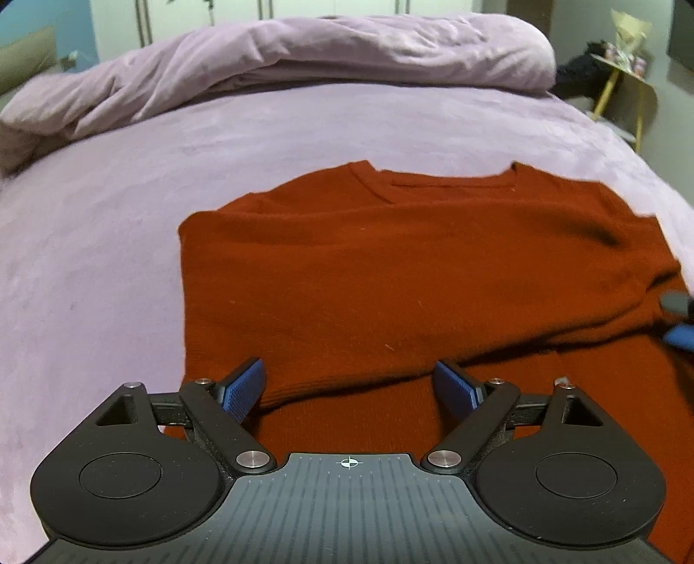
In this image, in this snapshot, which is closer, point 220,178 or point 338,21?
point 220,178

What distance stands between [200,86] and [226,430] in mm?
734

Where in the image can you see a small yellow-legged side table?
[620,70]

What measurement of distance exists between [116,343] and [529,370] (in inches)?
10.27

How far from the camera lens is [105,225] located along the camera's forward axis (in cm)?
27.7

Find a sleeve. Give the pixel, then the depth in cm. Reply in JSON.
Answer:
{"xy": [434, 321], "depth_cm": 16.5}

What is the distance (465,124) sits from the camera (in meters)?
0.416

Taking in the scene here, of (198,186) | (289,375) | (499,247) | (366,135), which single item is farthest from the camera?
(366,135)

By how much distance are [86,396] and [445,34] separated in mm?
903

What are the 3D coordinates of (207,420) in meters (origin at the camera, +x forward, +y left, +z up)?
(0.076, 0.037, -0.035)

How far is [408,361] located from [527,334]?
0.069 m

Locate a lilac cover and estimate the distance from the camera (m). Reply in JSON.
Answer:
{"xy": [109, 239], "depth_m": 0.261}

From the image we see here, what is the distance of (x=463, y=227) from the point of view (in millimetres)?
220

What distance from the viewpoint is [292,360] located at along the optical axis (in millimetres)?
159

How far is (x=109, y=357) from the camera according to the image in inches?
6.85

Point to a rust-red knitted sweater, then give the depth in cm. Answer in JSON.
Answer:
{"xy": [391, 269], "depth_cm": 19.5}

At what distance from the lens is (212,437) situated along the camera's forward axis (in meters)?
0.068

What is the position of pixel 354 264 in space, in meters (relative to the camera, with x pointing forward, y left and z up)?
(0.199, -0.005, 0.014)

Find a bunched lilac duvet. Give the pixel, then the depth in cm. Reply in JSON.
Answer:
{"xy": [304, 57], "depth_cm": 54.6}

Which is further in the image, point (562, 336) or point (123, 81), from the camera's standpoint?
point (123, 81)

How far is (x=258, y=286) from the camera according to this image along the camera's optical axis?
189mm

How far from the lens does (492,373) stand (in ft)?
0.511
